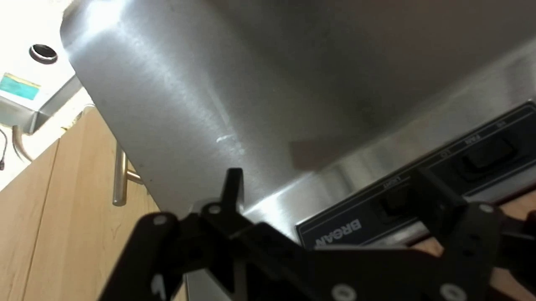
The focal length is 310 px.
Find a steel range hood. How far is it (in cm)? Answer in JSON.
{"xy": [251, 105], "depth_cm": 17.9}
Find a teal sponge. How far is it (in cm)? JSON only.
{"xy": [19, 86], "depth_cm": 117.2}
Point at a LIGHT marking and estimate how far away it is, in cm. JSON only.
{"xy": [396, 182], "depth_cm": 17.7}
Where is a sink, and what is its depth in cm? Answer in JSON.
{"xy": [60, 101], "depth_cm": 117.8}
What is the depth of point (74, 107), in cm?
114.4
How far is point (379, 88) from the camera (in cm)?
17.7
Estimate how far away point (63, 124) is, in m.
1.180
